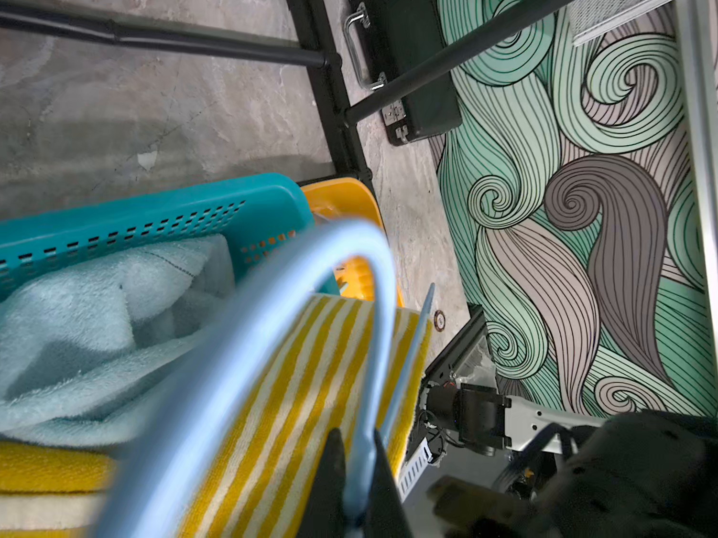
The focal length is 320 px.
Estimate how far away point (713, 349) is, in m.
0.54
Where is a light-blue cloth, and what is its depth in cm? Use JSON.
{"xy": [54, 373], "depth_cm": 16.4}
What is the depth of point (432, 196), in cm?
68.3
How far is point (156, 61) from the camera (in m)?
0.32
